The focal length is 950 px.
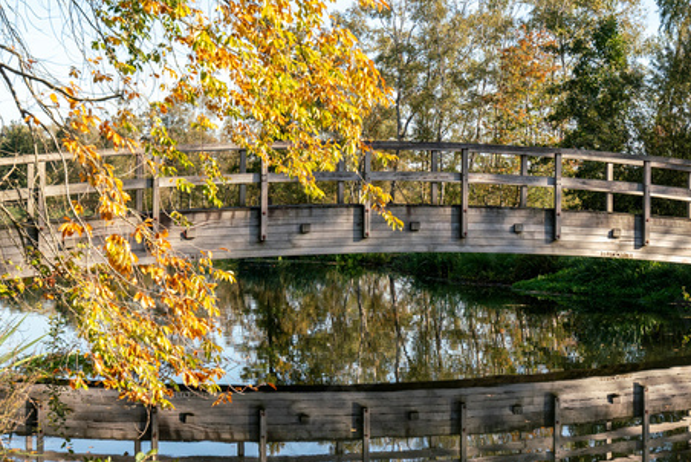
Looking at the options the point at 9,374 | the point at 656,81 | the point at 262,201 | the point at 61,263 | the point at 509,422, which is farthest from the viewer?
the point at 656,81

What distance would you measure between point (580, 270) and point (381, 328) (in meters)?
8.37

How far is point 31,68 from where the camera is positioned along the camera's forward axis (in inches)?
233

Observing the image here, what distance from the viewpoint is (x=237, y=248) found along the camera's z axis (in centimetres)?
1264

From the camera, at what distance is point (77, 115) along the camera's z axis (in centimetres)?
562

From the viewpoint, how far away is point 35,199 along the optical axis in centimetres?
645

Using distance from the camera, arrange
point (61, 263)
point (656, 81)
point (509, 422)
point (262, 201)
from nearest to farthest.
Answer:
point (61, 263) < point (509, 422) < point (262, 201) < point (656, 81)

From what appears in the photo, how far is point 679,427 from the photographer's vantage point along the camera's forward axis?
28.8ft

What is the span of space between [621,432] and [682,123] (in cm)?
1328

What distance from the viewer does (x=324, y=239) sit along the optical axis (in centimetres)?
1305

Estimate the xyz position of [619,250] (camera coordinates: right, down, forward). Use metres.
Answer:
(4.23, 0.29, 14.36)

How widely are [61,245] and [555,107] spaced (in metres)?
21.0

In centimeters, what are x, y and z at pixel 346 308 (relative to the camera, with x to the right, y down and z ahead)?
(4, 166, 2050)

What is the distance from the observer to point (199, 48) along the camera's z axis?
5.54m

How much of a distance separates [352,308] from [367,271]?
11.3 m

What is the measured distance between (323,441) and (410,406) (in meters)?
1.80

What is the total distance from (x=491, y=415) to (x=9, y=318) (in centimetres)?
513

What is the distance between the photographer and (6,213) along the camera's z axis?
5977 millimetres

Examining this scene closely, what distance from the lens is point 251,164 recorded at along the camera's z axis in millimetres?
13086

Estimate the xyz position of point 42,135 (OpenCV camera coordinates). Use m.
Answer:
(-1.83, -0.58, 5.83)

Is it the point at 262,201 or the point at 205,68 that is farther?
the point at 262,201

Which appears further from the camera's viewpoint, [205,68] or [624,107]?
[624,107]

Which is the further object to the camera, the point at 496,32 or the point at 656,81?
the point at 496,32
